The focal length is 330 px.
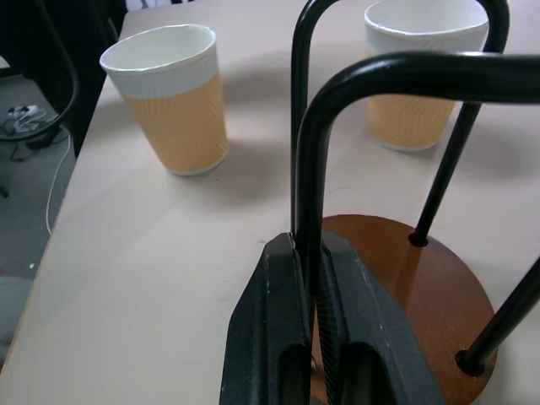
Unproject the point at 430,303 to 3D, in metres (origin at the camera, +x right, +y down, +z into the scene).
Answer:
(0.077, 0.047, 0.152)

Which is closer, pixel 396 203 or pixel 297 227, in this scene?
pixel 297 227

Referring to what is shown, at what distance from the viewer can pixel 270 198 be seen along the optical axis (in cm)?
22.8

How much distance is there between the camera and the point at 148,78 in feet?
0.65

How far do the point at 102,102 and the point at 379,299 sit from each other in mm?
369

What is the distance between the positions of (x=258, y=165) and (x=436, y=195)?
0.13 metres

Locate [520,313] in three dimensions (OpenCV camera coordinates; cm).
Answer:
(7.9, 3.4, 10.1)

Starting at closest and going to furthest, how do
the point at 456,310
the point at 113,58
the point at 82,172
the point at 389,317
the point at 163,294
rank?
the point at 389,317
the point at 456,310
the point at 163,294
the point at 113,58
the point at 82,172

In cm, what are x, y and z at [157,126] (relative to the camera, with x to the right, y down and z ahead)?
(-7.1, -5.1, 22.1)

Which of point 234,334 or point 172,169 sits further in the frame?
point 172,169

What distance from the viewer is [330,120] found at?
0.06 meters

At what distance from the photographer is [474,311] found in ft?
0.48

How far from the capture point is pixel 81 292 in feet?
0.62

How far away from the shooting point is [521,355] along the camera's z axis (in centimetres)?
14.0

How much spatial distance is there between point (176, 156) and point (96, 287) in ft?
0.33

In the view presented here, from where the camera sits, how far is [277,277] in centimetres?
7.1

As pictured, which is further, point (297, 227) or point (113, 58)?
point (113, 58)

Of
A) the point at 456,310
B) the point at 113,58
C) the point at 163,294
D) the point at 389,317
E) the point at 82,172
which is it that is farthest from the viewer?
the point at 82,172

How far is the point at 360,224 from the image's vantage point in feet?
0.63

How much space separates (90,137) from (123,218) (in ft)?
0.40

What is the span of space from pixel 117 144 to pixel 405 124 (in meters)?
0.24

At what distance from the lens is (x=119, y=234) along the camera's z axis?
218mm

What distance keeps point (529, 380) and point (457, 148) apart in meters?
0.10
